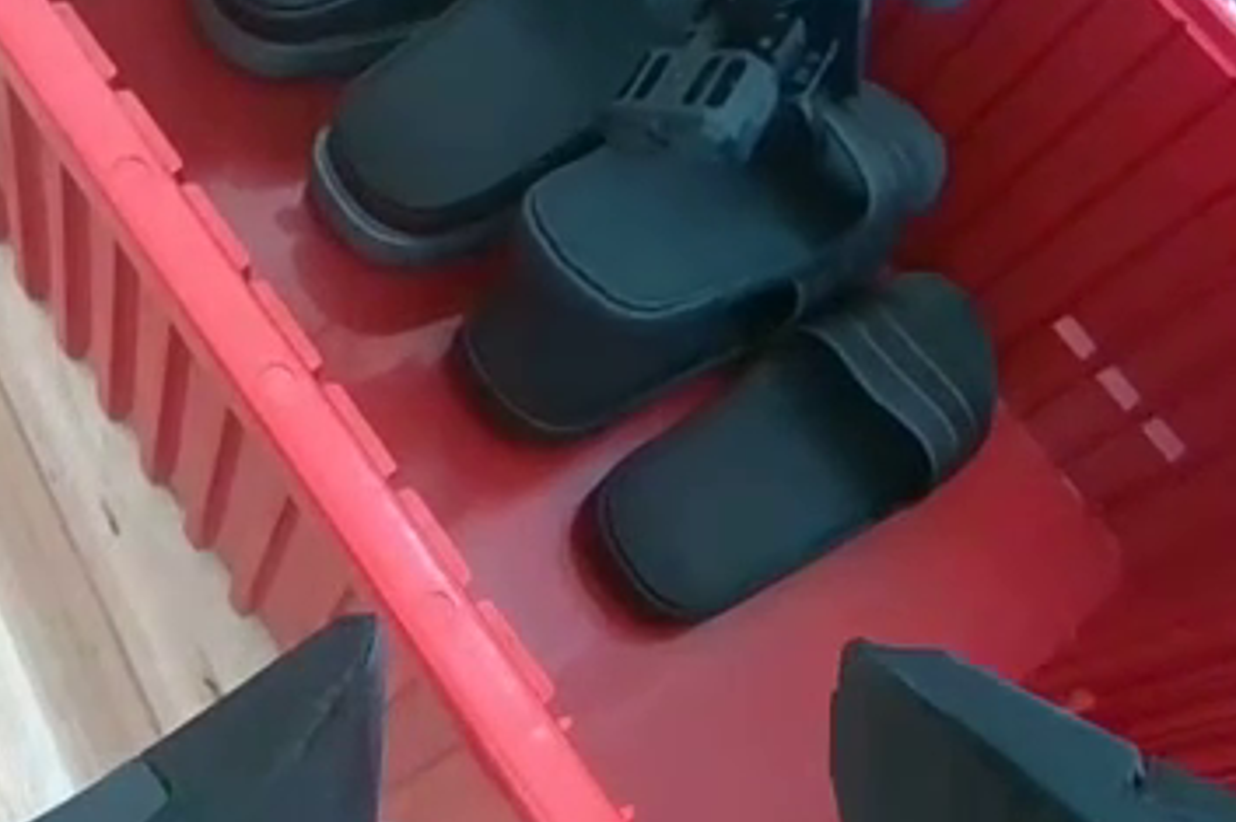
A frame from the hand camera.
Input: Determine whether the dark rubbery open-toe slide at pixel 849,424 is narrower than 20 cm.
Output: Yes
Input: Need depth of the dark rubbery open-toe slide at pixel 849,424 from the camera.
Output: 51.7 cm
